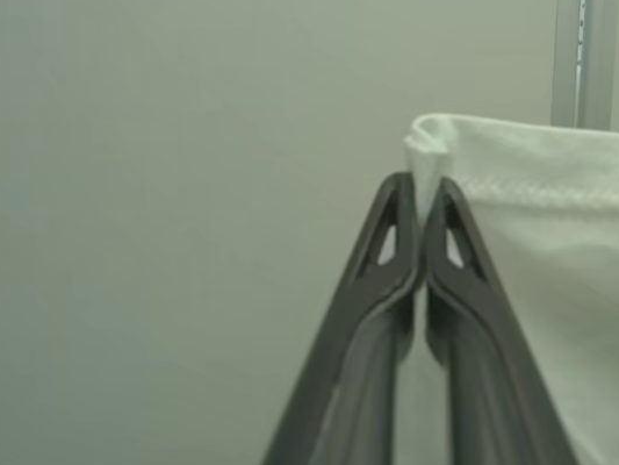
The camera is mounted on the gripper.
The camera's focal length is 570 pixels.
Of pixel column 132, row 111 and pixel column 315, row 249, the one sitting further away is pixel column 315, row 249.
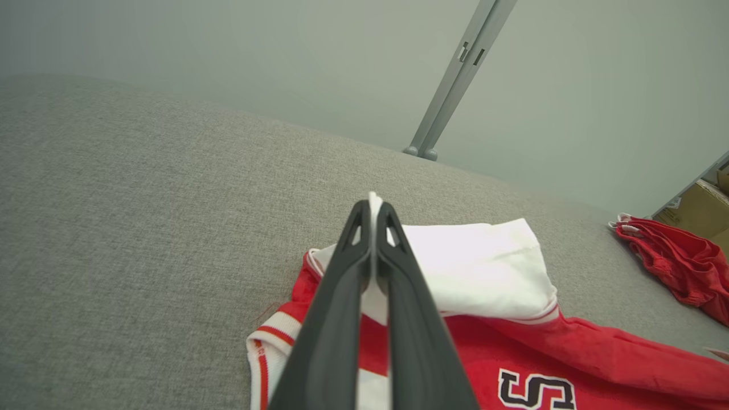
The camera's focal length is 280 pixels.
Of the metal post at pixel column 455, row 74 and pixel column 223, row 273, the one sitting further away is the metal post at pixel column 455, row 74.
